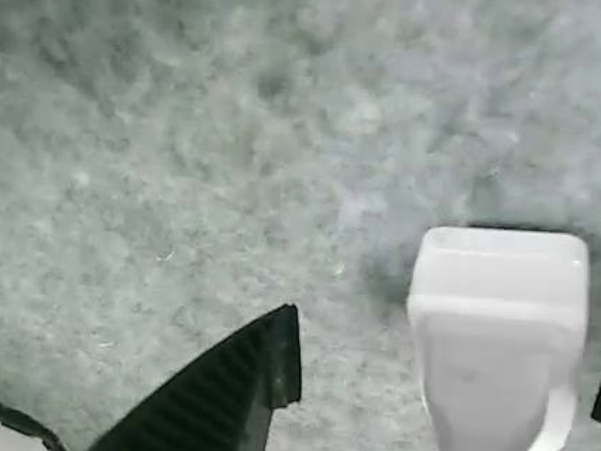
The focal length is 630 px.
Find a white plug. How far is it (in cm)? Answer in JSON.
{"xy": [501, 313], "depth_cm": 10.4}
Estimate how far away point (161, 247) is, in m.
0.144
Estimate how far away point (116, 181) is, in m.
0.134
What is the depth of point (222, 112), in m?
0.116
